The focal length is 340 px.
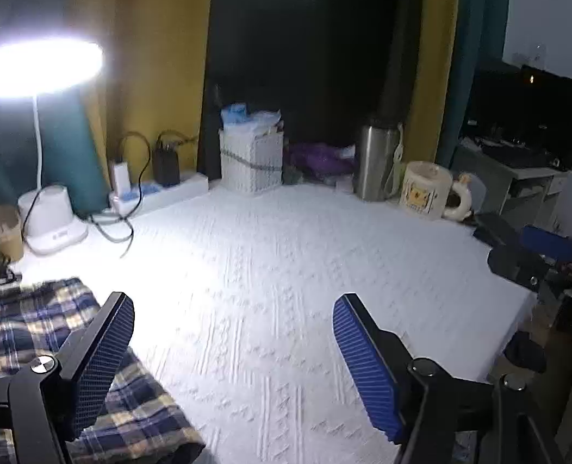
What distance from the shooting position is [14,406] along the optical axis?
1.87 inches

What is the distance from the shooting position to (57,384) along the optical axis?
61 millimetres

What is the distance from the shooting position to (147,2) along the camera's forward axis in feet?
1.302

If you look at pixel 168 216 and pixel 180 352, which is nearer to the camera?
pixel 180 352

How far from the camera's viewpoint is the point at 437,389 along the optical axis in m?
0.069

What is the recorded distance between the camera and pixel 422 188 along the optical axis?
0.561 meters

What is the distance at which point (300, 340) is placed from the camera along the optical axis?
35.0 cm

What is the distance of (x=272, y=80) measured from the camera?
2.259ft

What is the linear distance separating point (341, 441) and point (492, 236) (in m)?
0.454

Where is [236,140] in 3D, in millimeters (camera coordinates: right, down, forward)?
(-86, -163, 579)

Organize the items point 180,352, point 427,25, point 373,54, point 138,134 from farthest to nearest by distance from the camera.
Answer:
1. point 373,54
2. point 427,25
3. point 138,134
4. point 180,352

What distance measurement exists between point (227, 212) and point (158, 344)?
29.9cm

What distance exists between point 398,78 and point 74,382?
3.212 ft

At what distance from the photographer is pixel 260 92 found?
2.236 ft

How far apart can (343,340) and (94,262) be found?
41.8 centimetres

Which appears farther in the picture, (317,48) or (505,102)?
(505,102)

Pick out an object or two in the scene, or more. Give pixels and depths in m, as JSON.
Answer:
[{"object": "white textured cloth", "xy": [291, 287], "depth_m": 0.422}, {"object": "lit desk lamp", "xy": [35, 70], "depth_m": 0.263}]

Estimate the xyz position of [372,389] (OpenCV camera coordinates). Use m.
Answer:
(0.025, 0.044, 0.085)
